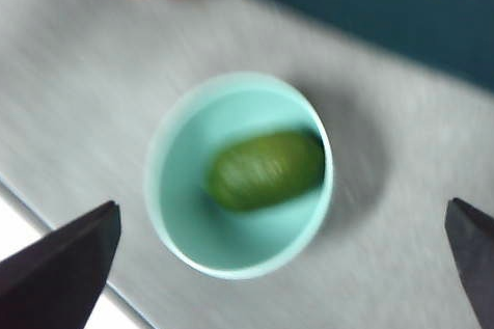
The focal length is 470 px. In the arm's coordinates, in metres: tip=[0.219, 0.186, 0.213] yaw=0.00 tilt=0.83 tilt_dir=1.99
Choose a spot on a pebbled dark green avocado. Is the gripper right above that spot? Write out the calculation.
Pebbled dark green avocado: at (259, 171)
Spot straight below the gripper: (406, 255)
Offset right in the picture ≈ -0.072 m
Offset up in the picture ≈ 0.045 m
Picture right, in the arm's axes = (cos(yaw), sin(yaw)) = (cos(0.00), sin(0.00)) = (1.000, 0.000)
Picture up, in the arm's axes = (-sin(yaw), cos(yaw)) = (0.000, 1.000)
Move = offset right × picture right + offset up × picture up = -0.072 × (1.000, 0.000) + 0.045 × (0.000, 1.000) = (-0.072, 0.045) m
Target = tip + move = (0.219, 0.186) + (-0.072, 0.045) = (0.147, 0.231) m
Length of the move = √((-0.072)² + 0.045²) = 0.085 m
Lined up (within 0.02 m)? 0.085 ≥ 0.02, so no
